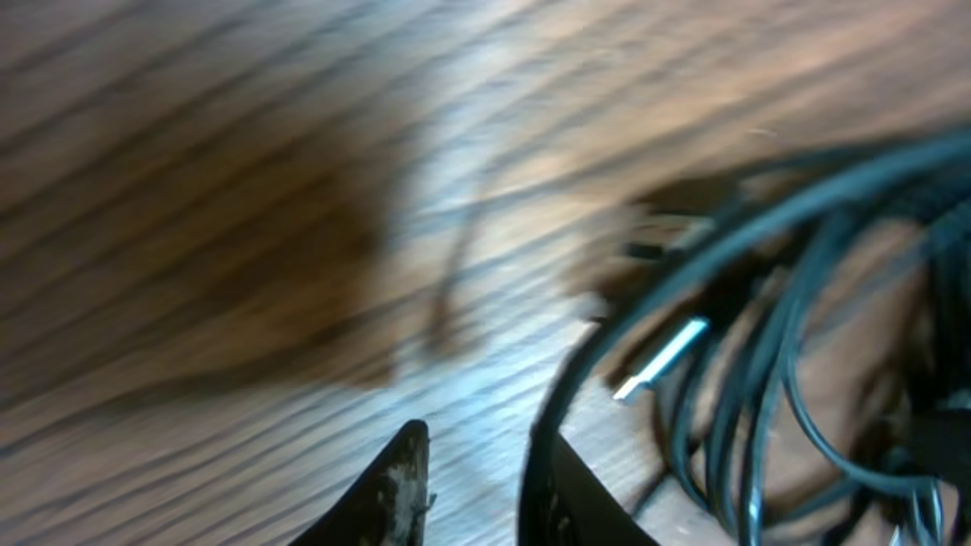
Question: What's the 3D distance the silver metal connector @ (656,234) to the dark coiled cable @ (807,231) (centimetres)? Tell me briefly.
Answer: The distance from the silver metal connector @ (656,234) to the dark coiled cable @ (807,231) is 4.9cm.

